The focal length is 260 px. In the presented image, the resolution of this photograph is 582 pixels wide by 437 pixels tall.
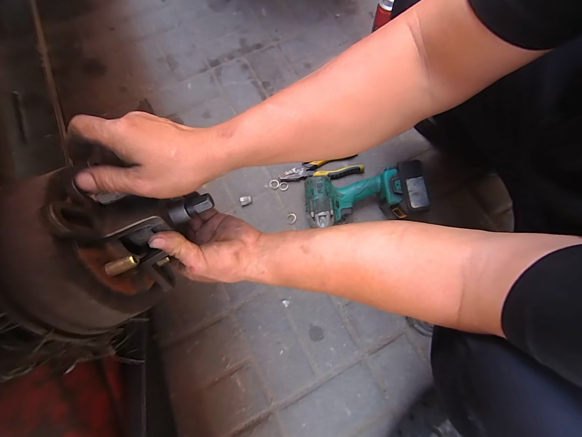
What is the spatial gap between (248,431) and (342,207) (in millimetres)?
455

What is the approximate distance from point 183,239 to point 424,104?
27.2 centimetres

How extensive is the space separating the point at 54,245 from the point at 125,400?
0.302m

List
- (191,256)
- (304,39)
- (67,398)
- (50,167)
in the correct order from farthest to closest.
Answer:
1. (304,39)
2. (50,167)
3. (67,398)
4. (191,256)

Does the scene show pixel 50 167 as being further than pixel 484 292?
Yes

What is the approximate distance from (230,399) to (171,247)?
378 millimetres

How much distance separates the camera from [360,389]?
0.481m

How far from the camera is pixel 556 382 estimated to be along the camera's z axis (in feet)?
0.523

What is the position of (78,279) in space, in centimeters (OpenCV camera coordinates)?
(-17.3, 4.9, 21.0)

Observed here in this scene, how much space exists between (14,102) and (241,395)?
0.914 meters

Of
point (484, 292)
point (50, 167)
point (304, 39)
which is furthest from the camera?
point (304, 39)

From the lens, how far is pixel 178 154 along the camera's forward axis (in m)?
0.221

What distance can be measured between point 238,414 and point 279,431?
0.261 feet

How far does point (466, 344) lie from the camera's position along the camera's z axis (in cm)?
21.2

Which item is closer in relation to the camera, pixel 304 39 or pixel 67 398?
pixel 67 398

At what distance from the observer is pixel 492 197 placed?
1.921 ft

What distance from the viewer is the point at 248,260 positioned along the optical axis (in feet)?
0.944

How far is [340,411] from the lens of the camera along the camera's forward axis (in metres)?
0.473

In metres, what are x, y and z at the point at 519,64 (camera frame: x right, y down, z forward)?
(0.175, -0.118, 0.197)

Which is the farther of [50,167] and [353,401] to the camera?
[50,167]

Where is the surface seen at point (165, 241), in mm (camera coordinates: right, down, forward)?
(-126, 23, 259)

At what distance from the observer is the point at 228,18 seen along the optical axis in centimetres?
75.0

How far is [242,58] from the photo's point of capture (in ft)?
2.319
